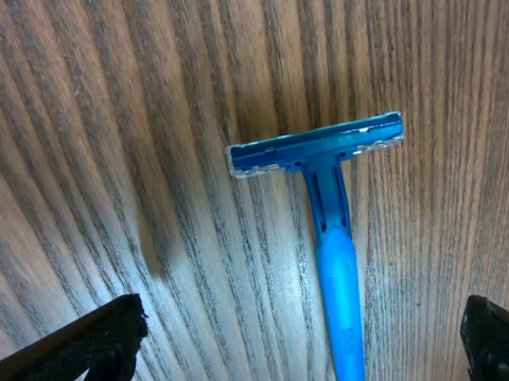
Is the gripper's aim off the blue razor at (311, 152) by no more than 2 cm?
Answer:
no
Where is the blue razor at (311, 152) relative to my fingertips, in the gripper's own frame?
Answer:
right by 0.3 cm / up by 4.5 cm / forward by 0.5 cm
